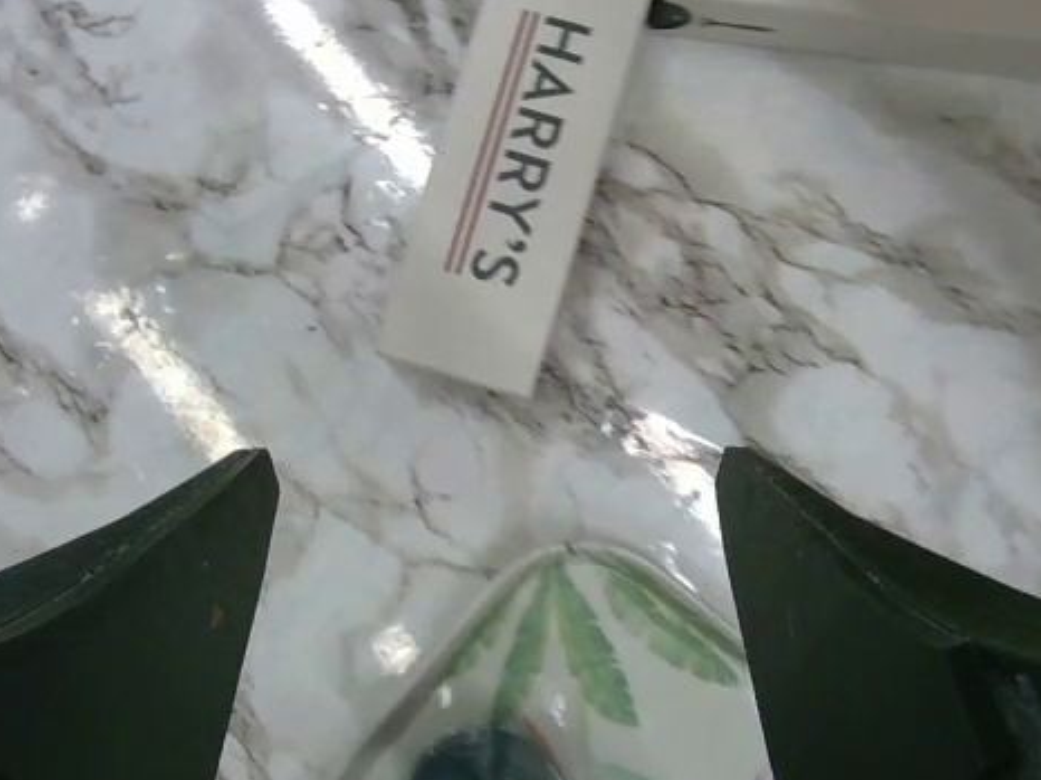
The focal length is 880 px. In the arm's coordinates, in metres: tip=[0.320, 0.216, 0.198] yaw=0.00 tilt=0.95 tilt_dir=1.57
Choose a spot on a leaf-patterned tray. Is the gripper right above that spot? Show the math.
Leaf-patterned tray: at (584, 647)
Spot straight below the gripper: (509, 445)
Gap right in the image ≈ 0.027 m
Gap up in the image ≈ -0.075 m
Image right, in the arm's axes = (cos(yaw), sin(yaw)) = (cos(0.00), sin(0.00)) = (1.000, 0.000)
Image up, in the arm's axes = (-sin(yaw), cos(yaw)) = (0.000, 1.000)
Move = gap right · image right + gap up · image up = 0.027 · (1.000, 0.000) + (-0.075) · (0.000, 1.000) = (0.027, -0.075) m
Target = tip + move = (0.320, 0.216) + (0.027, -0.075) = (0.347, 0.141) m
Distance to move = √(0.027² + (-0.075)²) = 0.080 m
Lined up (within 0.02 m)? 0.080 ≥ 0.02, so no
